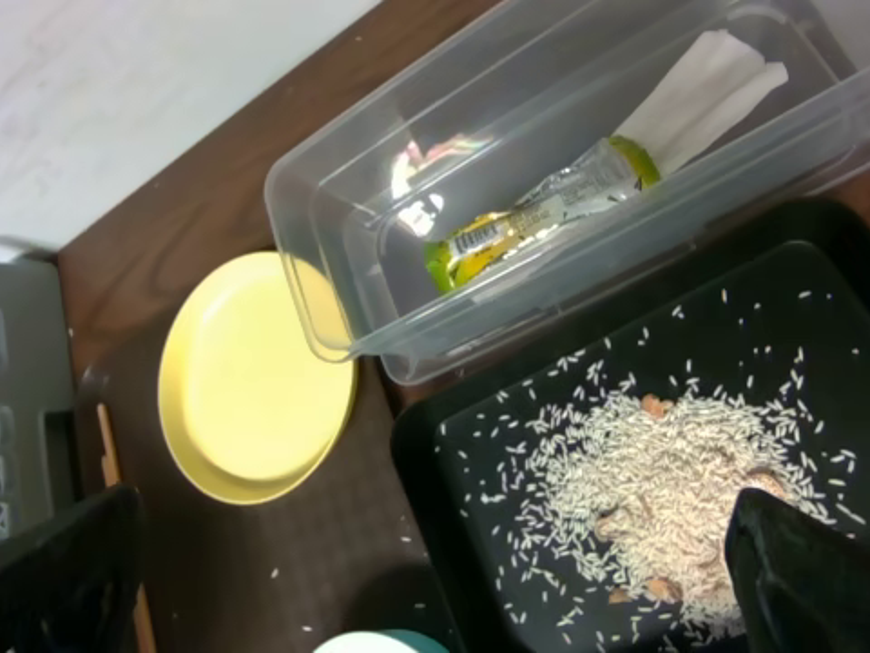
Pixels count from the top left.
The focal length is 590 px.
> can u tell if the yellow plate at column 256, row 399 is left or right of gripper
Left.
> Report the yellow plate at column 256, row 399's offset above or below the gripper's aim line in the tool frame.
Down: 168 millimeters.
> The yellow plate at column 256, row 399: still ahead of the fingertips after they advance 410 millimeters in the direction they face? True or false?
False.
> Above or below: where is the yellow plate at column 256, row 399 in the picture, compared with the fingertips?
Above.
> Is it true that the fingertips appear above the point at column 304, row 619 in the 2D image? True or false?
True.
